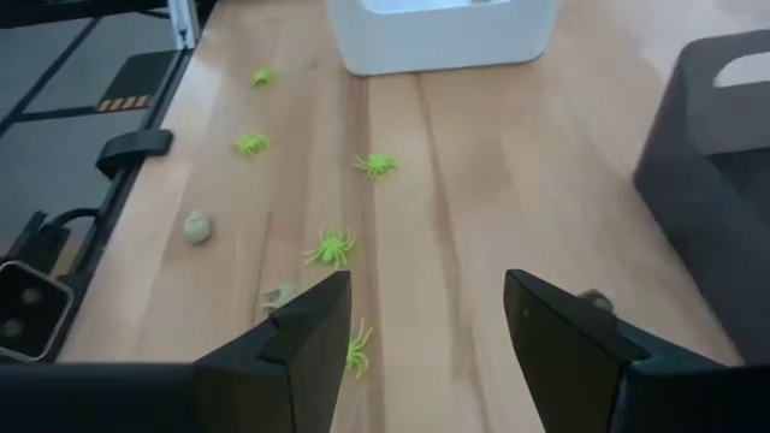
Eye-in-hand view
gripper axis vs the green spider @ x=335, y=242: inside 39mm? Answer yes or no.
No.
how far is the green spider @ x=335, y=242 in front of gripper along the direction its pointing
About 126mm along the axis.
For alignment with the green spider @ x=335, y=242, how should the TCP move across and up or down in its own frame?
Move 44mm to the left and 44mm down.
